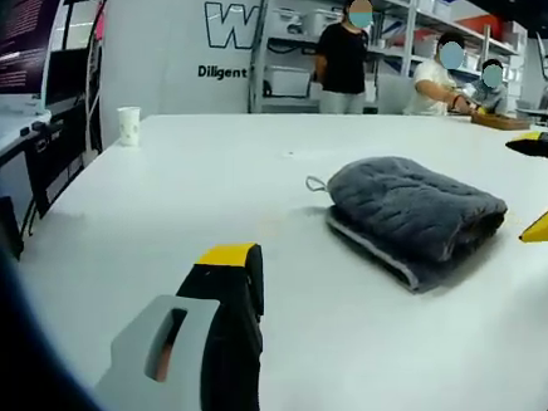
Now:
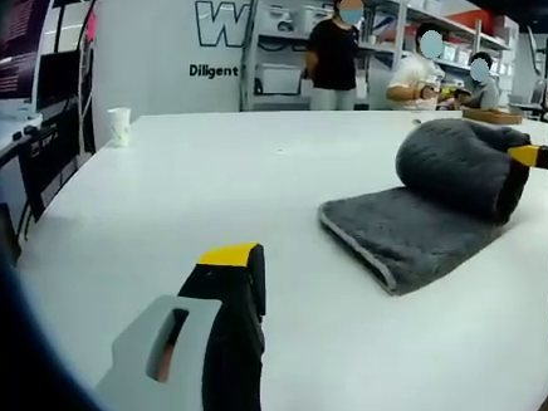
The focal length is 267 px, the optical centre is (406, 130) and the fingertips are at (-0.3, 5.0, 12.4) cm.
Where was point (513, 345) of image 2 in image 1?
[518, 346]
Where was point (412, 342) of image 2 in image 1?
[420, 342]
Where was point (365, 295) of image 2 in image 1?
[373, 297]
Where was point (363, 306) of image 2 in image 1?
[369, 307]
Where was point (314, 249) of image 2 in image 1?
[323, 250]
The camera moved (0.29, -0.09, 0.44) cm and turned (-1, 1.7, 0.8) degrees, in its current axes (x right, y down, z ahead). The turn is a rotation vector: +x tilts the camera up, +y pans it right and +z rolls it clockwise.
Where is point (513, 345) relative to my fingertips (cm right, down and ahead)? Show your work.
Match in image 1: (518, 346)
Lens distortion: too large to triangulate
Depth by eye ≈ 13.5 cm
Right of the camera ≈ 7.8 cm
Down from the camera ≈ 15.6 cm
Offset = (right, down, depth) − fingertips = (7.8, 15.6, 13.5) − (-0.3, 5.0, 12.4) = (8.1, 10.6, 1.1) cm
Would the fingertips close on that exact spot? no
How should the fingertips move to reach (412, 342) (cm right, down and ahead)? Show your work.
Match in image 1: (420, 342)
Lens distortion: too large to triangulate
Depth by eye ≈ 14.3 cm
Right of the camera ≈ 0.5 cm
Down from the camera ≈ 14.8 cm
Offset = (right, down, depth) − fingertips = (0.5, 14.8, 14.3) − (-0.3, 5.0, 12.4) = (0.8, 9.8, 1.9) cm
Would the fingertips close on that exact spot? no
